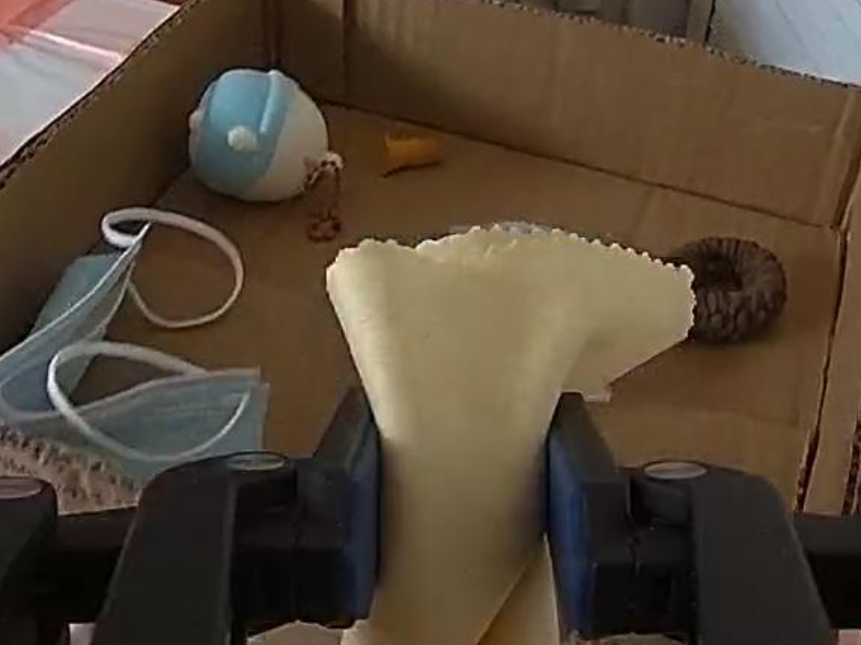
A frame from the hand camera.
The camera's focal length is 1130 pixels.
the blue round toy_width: 49mm
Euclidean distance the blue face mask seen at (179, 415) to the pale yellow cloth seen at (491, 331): 158mm
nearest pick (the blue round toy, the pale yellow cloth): The pale yellow cloth
